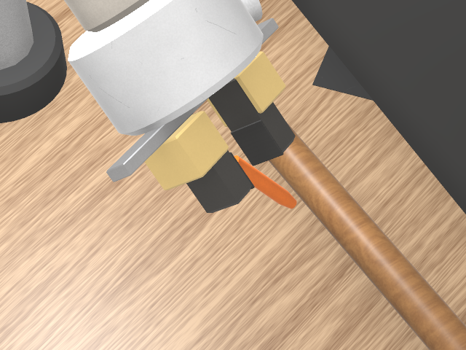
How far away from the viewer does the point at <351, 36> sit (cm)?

around 89 cm

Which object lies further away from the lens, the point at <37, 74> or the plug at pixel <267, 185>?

the point at <37, 74>

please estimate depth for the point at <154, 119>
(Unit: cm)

around 58 cm

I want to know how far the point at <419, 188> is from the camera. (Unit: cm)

around 85 cm

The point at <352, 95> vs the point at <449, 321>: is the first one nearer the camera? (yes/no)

no

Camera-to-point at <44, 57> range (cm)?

around 88 cm

